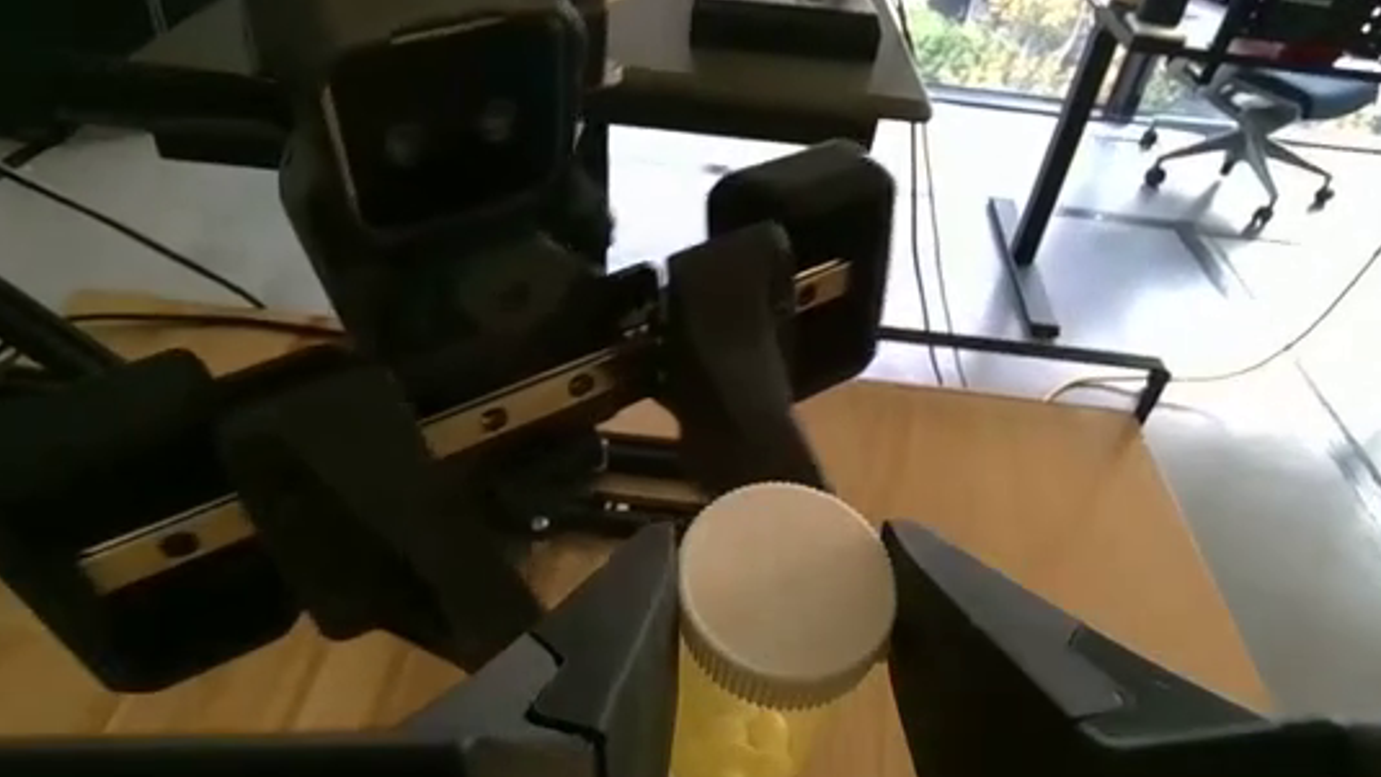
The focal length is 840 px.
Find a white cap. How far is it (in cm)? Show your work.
Location: (786, 569)
Edge pixels: (787, 484), (787, 708)
Size in pixels = 708 - 484 = 224 px
Real size ≈ 2.6 cm
Distance = focal length * real size / size in pixels = 840 * 2.6 / 224 = 9.8 cm
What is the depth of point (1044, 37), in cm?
327.0
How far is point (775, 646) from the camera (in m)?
0.09
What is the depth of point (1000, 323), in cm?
227.7
